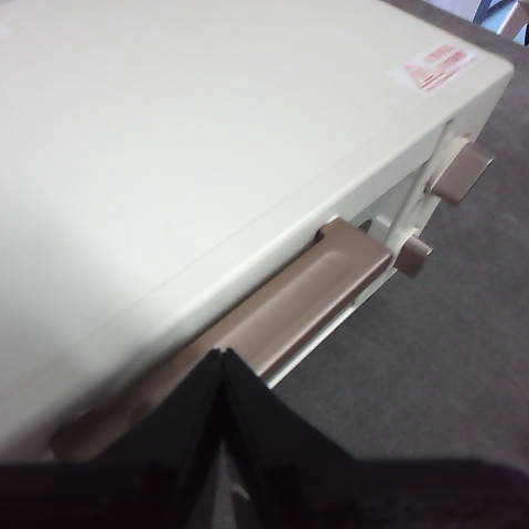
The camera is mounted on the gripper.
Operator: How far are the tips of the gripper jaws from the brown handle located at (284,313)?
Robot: 5.4 centimetres
